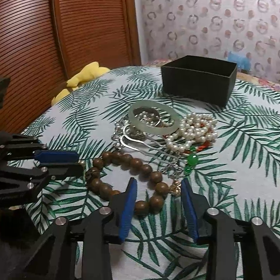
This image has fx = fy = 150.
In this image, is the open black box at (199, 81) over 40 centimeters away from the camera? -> no
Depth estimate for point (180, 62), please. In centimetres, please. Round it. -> 30
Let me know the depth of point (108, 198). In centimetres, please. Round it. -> 14
